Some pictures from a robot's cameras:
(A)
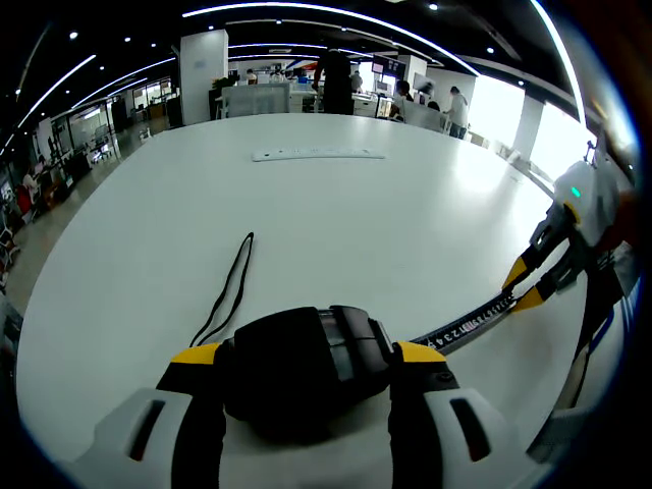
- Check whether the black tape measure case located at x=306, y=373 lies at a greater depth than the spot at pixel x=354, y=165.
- No
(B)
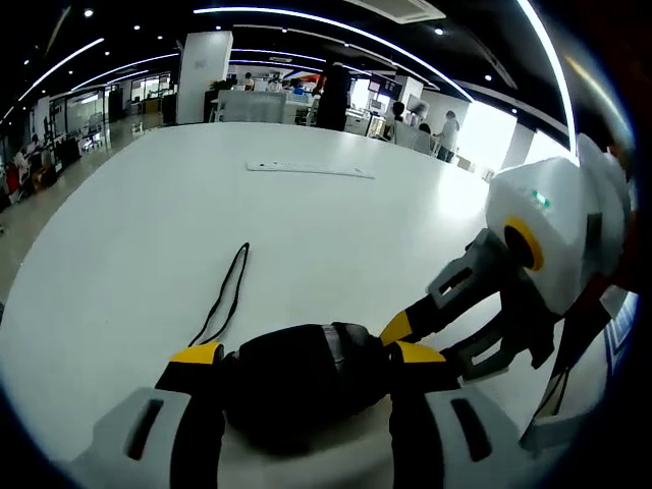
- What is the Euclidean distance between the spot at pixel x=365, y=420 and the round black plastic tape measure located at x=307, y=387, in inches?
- 4 inches
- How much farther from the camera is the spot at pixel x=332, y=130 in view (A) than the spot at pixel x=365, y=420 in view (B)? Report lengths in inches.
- 19 inches
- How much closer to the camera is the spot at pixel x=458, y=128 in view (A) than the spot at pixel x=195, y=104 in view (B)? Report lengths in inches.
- 18 inches
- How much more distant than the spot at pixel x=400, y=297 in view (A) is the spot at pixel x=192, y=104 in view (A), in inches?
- 131 inches
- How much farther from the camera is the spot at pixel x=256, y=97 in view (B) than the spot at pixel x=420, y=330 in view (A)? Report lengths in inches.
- 43 inches
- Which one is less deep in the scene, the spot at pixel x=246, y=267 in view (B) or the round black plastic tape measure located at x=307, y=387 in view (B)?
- The round black plastic tape measure located at x=307, y=387 in view (B)
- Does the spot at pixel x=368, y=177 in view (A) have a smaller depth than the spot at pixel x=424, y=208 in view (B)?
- Yes
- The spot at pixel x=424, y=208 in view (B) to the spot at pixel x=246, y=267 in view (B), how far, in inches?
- 15 inches
